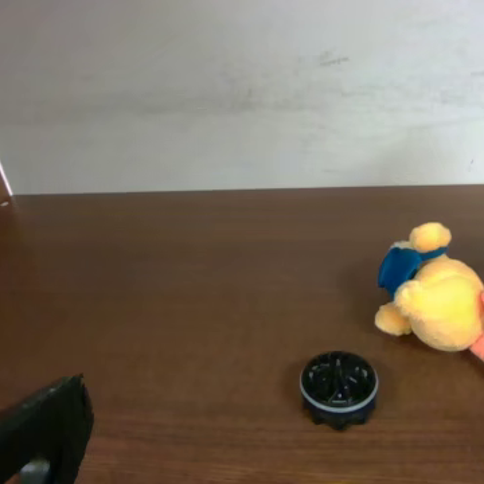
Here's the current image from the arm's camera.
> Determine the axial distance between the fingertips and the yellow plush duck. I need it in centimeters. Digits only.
18.3
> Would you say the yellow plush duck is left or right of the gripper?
right
